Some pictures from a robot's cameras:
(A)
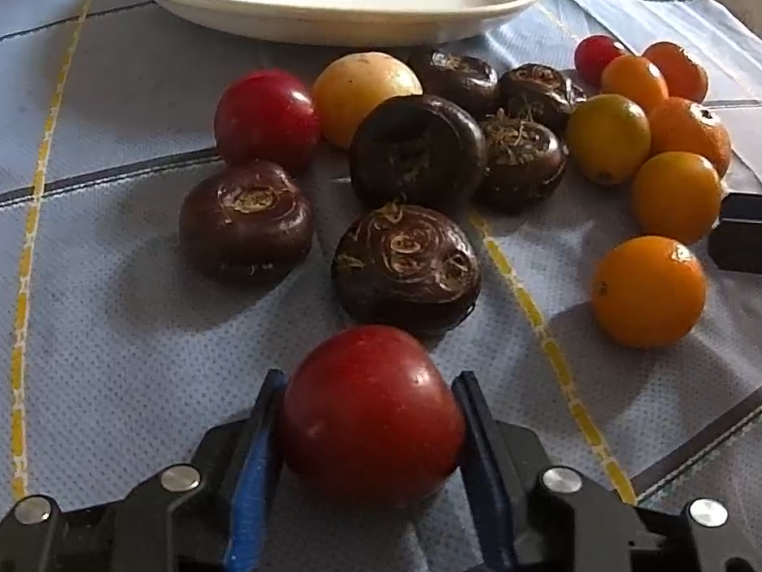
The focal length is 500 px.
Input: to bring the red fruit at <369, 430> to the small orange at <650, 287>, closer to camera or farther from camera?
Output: Farther
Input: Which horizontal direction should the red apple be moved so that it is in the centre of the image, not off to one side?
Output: Left
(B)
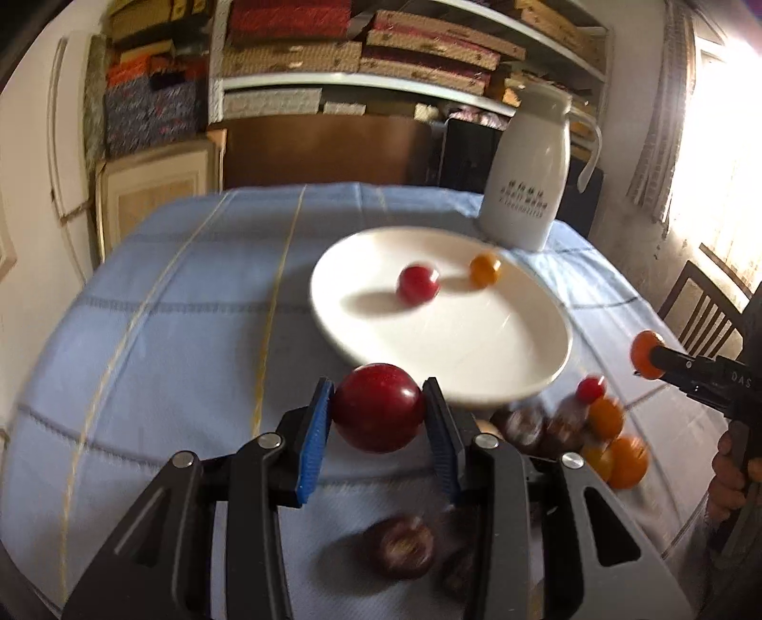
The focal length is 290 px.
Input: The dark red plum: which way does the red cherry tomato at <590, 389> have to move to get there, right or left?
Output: Left
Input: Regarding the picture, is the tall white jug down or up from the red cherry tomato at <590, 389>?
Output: Up
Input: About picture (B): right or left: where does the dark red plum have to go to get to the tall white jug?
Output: Right
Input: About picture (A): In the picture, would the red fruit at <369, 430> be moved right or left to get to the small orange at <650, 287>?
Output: Right
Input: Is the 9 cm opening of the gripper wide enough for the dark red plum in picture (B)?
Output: Yes
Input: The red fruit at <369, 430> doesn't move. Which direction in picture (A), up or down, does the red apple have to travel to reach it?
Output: Down
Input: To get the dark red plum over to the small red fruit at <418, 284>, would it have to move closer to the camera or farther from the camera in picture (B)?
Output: Farther
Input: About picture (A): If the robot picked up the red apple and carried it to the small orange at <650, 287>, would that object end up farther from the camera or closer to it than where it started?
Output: Closer
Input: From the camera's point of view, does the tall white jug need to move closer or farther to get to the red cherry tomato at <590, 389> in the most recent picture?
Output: Closer
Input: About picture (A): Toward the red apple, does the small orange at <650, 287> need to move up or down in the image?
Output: Up
